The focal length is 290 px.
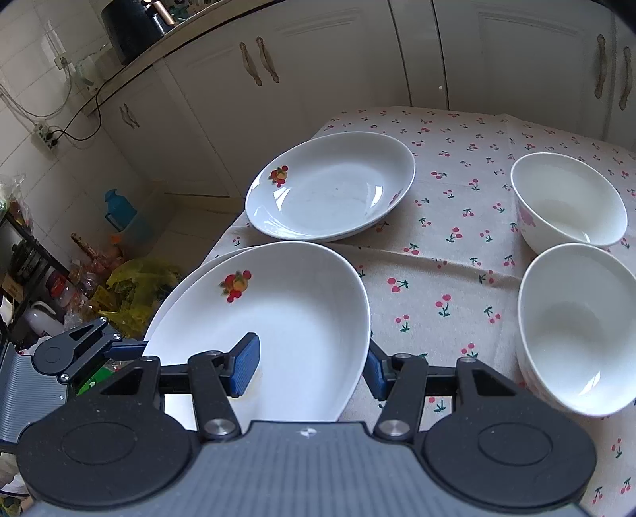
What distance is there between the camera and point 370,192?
0.303 meters

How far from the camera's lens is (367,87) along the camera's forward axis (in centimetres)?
58.2

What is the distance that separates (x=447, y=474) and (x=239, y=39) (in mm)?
869

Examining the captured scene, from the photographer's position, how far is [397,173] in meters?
0.284

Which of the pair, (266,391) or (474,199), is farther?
(474,199)

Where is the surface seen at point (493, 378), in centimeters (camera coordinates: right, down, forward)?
(5.6, 3.2, 7.2)

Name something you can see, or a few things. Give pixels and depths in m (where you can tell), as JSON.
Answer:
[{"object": "pink-flowered bowl", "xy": [569, 199]}, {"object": "top plate", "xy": [278, 310], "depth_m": 0.192}, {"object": "plain white bowl", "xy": [576, 326]}]

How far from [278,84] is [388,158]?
22.06 inches

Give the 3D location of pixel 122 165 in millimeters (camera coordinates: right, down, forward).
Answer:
(-1068, -620, 1378)

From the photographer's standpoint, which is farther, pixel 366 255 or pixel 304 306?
pixel 366 255

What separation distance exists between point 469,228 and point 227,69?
803mm

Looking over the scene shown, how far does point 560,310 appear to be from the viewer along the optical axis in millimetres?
152

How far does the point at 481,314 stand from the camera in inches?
7.32

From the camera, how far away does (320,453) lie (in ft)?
0.164

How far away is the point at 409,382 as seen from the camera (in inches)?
2.98

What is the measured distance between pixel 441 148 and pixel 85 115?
1.733 meters

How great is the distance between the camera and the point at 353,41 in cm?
49.0
